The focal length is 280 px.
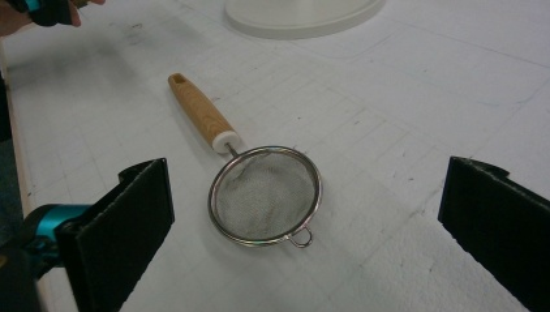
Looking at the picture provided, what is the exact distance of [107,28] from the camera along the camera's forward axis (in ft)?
1.35

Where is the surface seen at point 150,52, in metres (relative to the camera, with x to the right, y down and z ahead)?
(-0.149, -0.124, 0.339)

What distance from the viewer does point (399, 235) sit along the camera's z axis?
6.01 inches

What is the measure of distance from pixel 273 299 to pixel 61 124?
260mm

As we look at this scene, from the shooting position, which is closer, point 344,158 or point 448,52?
point 344,158

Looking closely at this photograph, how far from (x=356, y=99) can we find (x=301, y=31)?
120 mm

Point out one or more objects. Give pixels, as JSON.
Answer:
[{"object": "mesh bowl", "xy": [266, 196]}]

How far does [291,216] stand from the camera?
17.0 cm

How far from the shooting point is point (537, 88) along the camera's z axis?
0.21 meters

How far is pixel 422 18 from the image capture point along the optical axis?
29.8cm

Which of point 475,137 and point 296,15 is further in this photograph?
point 296,15

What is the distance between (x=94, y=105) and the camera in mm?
282

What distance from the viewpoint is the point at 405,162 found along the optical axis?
7.20 inches

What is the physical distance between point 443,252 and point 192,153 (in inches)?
6.86

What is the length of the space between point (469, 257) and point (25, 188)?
304mm

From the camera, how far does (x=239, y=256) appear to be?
15.8 cm

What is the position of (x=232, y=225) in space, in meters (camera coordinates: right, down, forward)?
(-0.026, 0.042, 0.172)

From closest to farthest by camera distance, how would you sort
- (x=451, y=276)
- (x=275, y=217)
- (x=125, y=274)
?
(x=125, y=274), (x=451, y=276), (x=275, y=217)
